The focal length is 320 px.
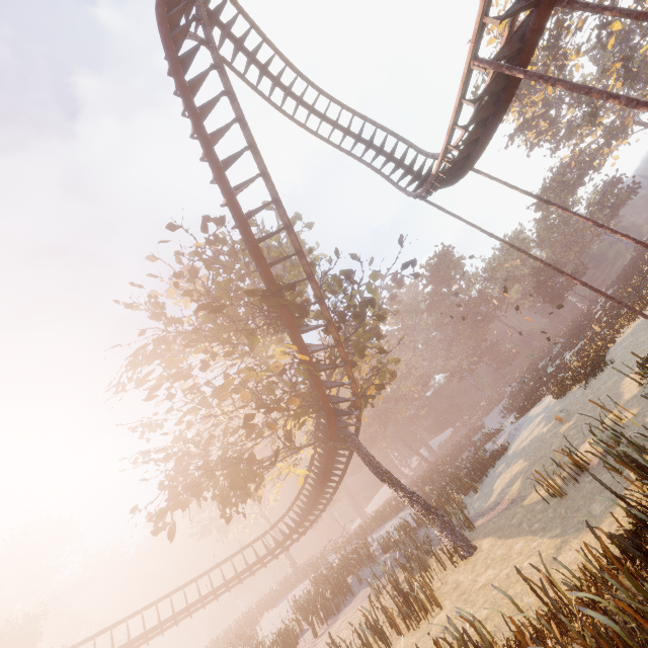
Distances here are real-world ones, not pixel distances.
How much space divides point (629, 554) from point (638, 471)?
2.20 metres

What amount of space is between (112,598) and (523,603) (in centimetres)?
9022

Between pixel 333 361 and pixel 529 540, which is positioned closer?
pixel 529 540

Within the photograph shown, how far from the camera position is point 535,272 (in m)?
47.7

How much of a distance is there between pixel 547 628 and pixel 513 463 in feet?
49.3

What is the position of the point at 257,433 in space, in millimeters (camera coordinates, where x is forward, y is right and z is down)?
(13672, -2798, 4636)

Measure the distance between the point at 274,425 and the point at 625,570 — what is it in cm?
867

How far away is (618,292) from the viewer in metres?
33.1

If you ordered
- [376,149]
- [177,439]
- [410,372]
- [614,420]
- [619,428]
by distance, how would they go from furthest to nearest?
[410,372] → [376,149] → [177,439] → [614,420] → [619,428]

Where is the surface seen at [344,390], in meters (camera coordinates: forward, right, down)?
(58.59, 3.75, 11.99)

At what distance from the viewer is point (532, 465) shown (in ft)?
52.7

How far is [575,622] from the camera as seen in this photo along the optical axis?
6.20 meters

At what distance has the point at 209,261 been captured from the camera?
16.5m

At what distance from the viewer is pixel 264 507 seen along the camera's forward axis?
43.9 meters

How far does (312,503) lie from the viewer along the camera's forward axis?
71.3ft

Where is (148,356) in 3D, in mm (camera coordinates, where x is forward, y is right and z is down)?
(14172, -7684, 1439)

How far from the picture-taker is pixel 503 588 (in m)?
8.87

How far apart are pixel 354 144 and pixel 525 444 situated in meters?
21.6

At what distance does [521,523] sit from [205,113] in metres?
18.0

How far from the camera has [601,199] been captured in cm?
5356

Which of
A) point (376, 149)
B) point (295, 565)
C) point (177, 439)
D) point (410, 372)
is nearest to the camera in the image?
point (177, 439)

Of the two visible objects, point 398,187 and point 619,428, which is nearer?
point 619,428
